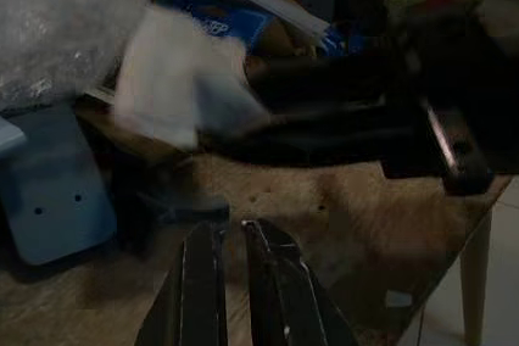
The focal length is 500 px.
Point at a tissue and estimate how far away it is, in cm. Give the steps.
Location: (168, 82)
Endpoints: (122, 61), (267, 109)
Apparent size = √((267 - 122)² + (109 - 61)²) = 153 px
True size ≈ 5.8 cm
Depth = focal length · true size / apparent size = 500 · 5.8 / 153 = 19.0 cm
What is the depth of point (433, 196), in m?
0.293
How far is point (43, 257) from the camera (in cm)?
25.4
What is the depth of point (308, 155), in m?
0.186
